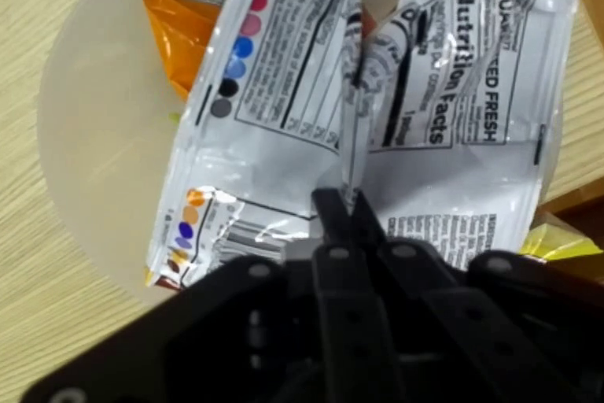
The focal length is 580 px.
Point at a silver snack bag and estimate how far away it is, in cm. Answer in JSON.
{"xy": [270, 164], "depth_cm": 17.1}
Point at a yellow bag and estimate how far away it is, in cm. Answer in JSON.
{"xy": [559, 241], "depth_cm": 22.5}
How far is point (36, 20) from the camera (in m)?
0.29
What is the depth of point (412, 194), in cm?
17.1
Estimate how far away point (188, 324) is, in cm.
10.4
